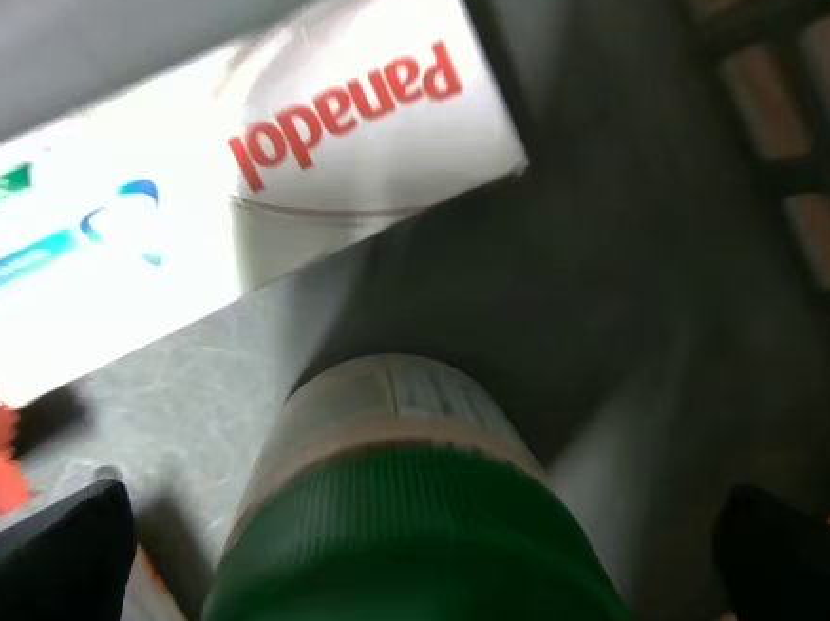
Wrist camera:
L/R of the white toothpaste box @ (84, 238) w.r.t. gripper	left
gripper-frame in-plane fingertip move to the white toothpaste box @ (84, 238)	left by 6.4 cm / up by 3.0 cm
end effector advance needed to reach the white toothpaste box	4.1 cm
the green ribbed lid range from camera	7.6 cm
